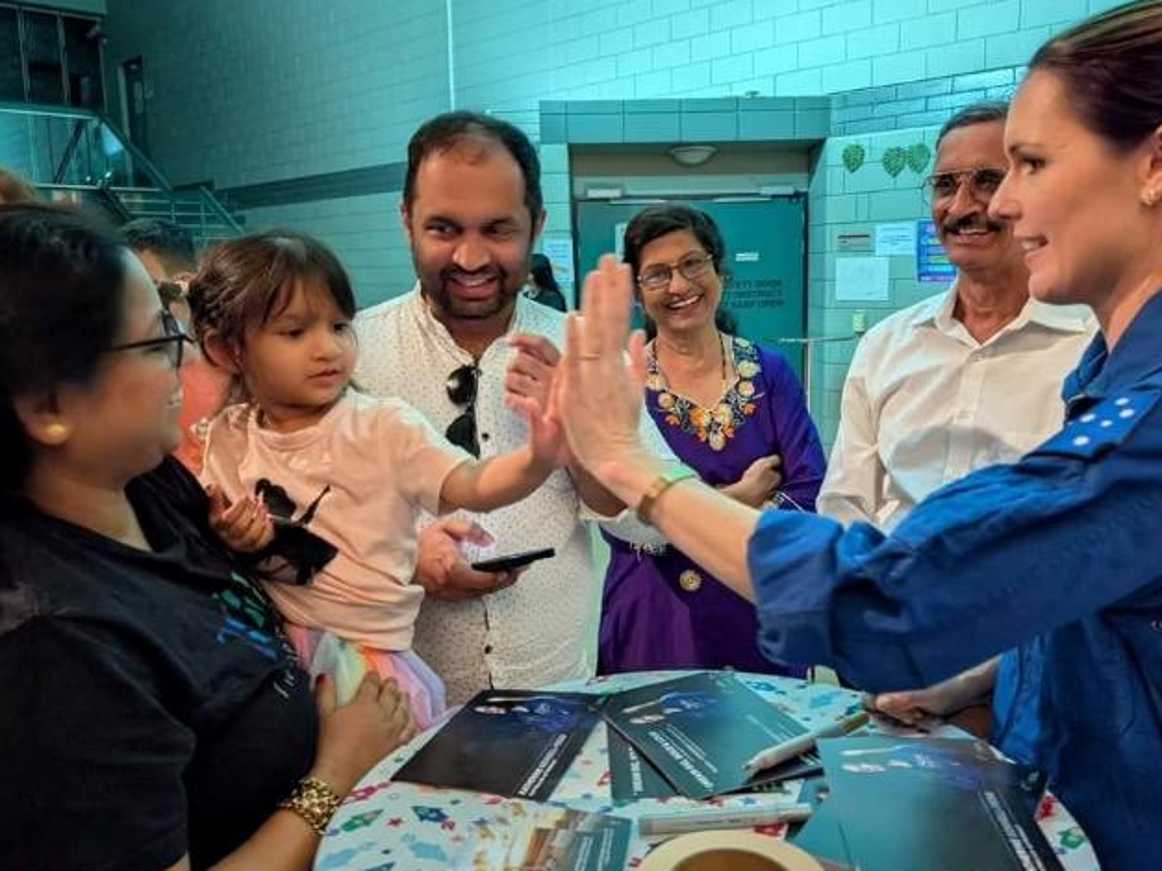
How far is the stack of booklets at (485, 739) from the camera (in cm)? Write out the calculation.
Opposite edges: (391, 779), (605, 697)
Physical size ≈ 30.8 cm
Size in pixels = √((605 - 391)² + (779 - 697)²) = 229 px
Focal length ≈ 950 px
Depth = focal length × physical size / size in pixels = 950 × 30.8 / 229 = 127.8 cm
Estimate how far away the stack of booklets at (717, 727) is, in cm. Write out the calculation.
Opposite edges: (637, 687), (743, 789)
Physical size ≈ 19.8 cm
Size in pixels = √((743 - 637)² + (789 - 687)²) = 147 px
Depth = focal length × physical size / size in pixels = 950 × 19.8 / 147 = 128.0 cm
